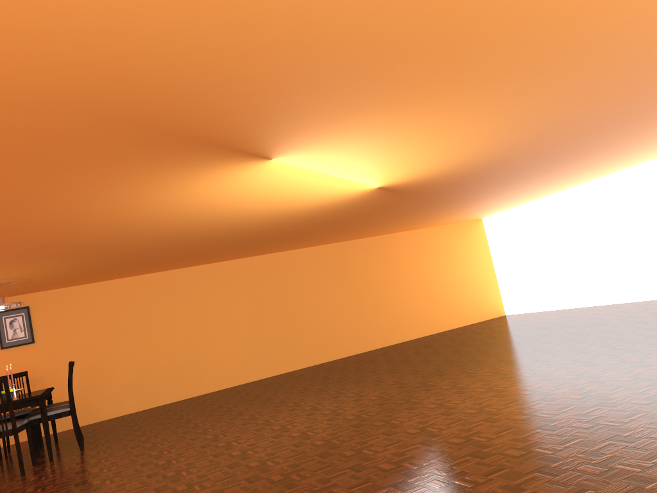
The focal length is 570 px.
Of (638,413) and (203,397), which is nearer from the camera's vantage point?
(638,413)

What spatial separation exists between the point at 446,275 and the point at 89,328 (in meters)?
5.49

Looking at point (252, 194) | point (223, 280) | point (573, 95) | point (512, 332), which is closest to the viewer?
point (573, 95)

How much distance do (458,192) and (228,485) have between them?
4.24 metres

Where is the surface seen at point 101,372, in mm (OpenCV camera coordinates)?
(-2853, 1582, 7138)

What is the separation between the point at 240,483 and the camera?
9.71ft

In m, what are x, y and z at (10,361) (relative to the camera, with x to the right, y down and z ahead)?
(-3.79, 1.36, 6.77)

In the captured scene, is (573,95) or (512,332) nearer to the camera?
(573,95)

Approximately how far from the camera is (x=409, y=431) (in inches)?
130

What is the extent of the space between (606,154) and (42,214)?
5.23 metres

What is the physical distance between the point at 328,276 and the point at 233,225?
11.4ft

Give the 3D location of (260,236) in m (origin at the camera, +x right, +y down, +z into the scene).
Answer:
(-0.76, -0.11, 6.37)

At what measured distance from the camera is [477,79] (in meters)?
2.74

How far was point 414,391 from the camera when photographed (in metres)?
4.49

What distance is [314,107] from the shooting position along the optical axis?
2646mm

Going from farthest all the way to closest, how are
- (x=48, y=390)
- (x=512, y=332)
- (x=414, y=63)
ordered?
(x=512, y=332) > (x=48, y=390) > (x=414, y=63)

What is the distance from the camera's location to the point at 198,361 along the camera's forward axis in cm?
763

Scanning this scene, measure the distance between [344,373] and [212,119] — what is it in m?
4.61

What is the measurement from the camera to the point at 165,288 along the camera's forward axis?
763 cm

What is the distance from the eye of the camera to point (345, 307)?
8618 millimetres

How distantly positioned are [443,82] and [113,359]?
19.7 feet

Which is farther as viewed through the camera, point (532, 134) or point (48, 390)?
point (48, 390)

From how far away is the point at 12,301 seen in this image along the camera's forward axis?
6.89 meters
